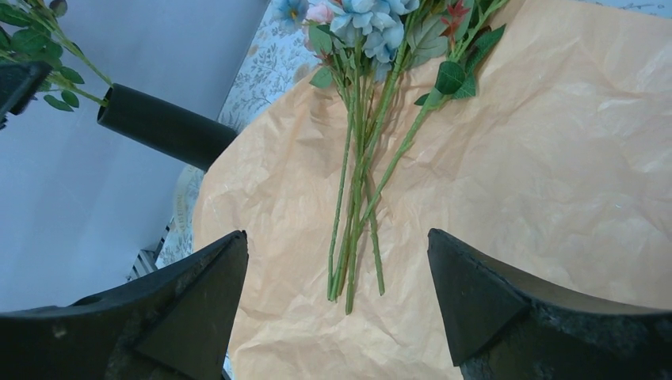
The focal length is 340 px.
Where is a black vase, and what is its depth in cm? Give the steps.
Location: (178, 132)
Endpoints: (156, 150), (175, 105)
Apparent size = sqrt((175 - 156)^2 + (150 - 105)^2) = 49 px
Physical size: about 8.2 cm
Depth = focal length * physical size / apparent size = 340 * 8.2 / 49 = 56.9 cm
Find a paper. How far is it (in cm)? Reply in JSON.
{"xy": [532, 172], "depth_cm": 26.3}
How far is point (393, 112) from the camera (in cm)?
40.0
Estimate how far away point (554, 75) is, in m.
0.27
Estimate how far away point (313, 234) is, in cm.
44.1
